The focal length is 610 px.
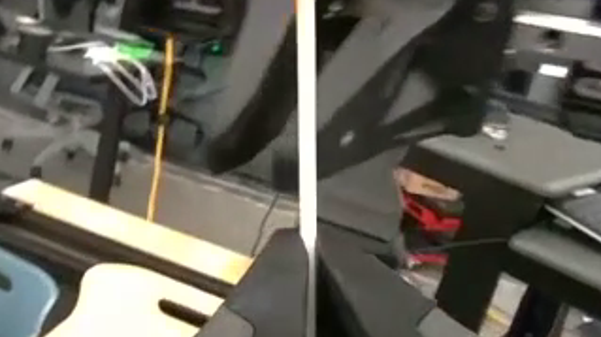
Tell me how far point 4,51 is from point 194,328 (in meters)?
1.792

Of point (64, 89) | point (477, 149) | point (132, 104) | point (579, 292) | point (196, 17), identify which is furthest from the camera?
point (64, 89)

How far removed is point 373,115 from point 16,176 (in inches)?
114.77

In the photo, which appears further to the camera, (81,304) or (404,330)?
(81,304)

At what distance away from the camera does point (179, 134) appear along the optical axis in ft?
12.239

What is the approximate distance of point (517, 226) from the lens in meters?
0.826

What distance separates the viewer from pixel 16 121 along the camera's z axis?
3.299 m

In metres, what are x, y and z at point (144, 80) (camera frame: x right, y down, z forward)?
(-0.540, -0.305, 2.056)

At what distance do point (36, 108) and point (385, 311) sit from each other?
349.4 cm

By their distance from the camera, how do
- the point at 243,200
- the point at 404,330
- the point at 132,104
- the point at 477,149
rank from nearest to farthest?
the point at 404,330, the point at 477,149, the point at 132,104, the point at 243,200

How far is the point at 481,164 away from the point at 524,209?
79mm

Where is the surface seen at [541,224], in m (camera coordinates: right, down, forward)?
(0.322, 0.075, 0.852)

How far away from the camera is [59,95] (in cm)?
292.7

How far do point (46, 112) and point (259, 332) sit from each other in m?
3.202

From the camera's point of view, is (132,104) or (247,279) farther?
(132,104)

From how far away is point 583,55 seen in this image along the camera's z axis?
0.171 m

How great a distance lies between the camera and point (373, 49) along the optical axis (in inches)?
5.78

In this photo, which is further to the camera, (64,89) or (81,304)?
(64,89)

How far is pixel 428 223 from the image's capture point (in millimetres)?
3072

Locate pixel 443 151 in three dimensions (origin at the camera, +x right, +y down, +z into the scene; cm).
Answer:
(19.4, -2.4, 85.7)

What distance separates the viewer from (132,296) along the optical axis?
425 mm

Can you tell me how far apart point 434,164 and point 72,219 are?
1.595 feet

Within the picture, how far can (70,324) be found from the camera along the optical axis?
39.3 cm
